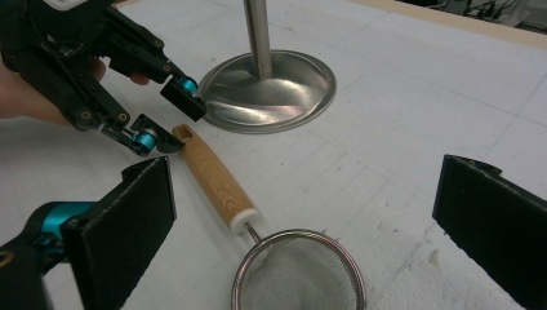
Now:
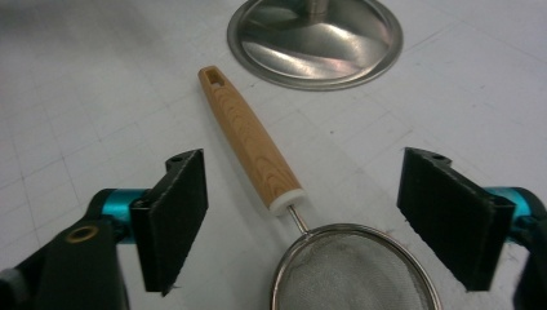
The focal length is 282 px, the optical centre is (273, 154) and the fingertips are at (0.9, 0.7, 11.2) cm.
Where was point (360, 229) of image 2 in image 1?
[301, 232]
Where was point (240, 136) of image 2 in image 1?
[205, 175]
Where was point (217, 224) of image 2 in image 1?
[190, 248]
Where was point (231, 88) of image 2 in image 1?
[198, 139]
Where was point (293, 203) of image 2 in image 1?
[248, 220]
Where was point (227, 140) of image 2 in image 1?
[196, 180]
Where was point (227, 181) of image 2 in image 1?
[198, 213]
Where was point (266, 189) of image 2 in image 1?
[226, 212]
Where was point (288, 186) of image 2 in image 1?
[242, 207]
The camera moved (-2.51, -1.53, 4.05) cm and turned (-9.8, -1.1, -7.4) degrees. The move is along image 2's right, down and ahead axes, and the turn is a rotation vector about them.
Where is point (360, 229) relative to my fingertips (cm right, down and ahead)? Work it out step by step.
Same point in image 1: (301, 232)
Lens distortion: small
With the camera's turn undone = (301, 232) rotated by (9.8, 1.1, 7.4) degrees = (299, 185)
Shift in x = 299 - 360 = -61 px
Pixels from centre = 299 - 273 = 26 px
Depth = (focal length * move right - pixels from centre * move ahead) / shift = (282 * (-2.51) - 26 * 4.05) / (-61) = (-707.82 - 105.3) / (-61) = -813.12 / (-61) = 13.3 cm
Right of the camera = (x - centre x) * depth / focal length = (360 - 273) * 13.3 / 282 = 4.1 cm
Down from the camera = (y - centre y) * depth / focal length = (229 - 154) * 13.3 / 282 = 3.5 cm
From the fingertips = (right, down, depth) - fingertips = (4.1, 3.5, 13.3) - (0.9, 0.7, 11.2) = (3.2, 2.8, 2.1) cm
Between the fingers? no
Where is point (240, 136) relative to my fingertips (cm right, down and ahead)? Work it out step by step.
Same point in image 1: (205, 175)
Lens distortion: small
With the camera's turn undone = (205, 175) rotated by (9.8, 1.1, 7.4) degrees = (211, 118)
Shift in x = 211 - 240 = -29 px
Pixels from centre = 211 - 273 = -62 px
Depth = (focal length * move right - pixels from centre * move ahead) / shift = (282 * (-2.51) - (-62) * 4.05) / (-29) = (-707.82 - (-251.1)) / (-29) = -456.72 / (-29) = 15.7 cm
Right of the camera = (x - centre x) * depth / focal length = (240 - 273) * 15.7 / 282 = -1.8 cm
Down from the camera = (y - centre y) * depth / focal length = (136 - 154) * 15.7 / 282 = -1.0 cm
From the fingertips = (right, down, depth) - fingertips = (-1.8, -1.0, 15.7) - (0.9, 0.7, 11.2) = (-2.7, -1.7, 4.5) cm
Between the fingers? no
